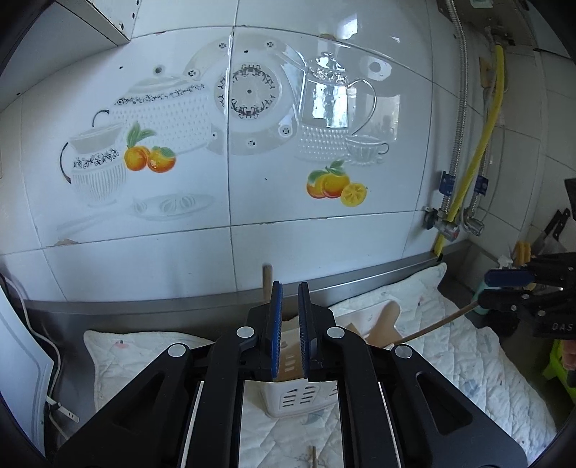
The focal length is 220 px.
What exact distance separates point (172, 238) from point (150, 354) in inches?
8.30

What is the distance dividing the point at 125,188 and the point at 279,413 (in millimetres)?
350

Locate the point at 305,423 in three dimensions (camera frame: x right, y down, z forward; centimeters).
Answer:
(2.2, 26.9, 22.6)

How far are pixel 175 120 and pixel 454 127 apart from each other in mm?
483

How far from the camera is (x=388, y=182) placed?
1.068ft

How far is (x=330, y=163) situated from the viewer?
0.280 metres

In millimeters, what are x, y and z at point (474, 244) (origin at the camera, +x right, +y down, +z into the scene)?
(548, 34, 493)

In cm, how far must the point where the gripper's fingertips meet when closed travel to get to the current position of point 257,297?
20.8

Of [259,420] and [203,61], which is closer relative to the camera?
[203,61]

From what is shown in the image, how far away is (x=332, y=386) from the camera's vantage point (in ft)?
0.687

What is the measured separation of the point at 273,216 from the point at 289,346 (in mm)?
165

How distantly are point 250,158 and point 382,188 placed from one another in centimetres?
21.0

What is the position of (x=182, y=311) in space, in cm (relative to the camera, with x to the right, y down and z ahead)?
(-15.6, 11.4, 28.1)

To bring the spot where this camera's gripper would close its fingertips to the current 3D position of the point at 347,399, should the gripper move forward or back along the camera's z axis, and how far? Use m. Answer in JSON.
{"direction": "back", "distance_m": 0.085}

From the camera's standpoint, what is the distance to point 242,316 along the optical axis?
31.8 cm

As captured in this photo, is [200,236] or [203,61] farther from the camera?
[200,236]

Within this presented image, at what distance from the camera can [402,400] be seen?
0.042 m

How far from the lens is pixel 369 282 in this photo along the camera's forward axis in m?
0.382

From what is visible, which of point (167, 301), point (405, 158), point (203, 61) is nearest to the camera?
point (203, 61)

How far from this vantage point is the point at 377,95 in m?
0.253

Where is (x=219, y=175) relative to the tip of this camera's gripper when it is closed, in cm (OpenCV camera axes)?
(-8.2, -10.1, 11.2)

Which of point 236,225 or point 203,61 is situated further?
point 236,225

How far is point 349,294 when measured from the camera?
37.4 centimetres

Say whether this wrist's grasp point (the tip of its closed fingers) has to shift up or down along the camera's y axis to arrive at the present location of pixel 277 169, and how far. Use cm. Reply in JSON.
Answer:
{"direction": "up", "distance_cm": 11.2}

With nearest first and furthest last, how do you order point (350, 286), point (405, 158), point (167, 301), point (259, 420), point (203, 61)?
point (203, 61)
point (259, 420)
point (167, 301)
point (405, 158)
point (350, 286)

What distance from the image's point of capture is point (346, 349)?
62 millimetres

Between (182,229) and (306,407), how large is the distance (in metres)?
0.287
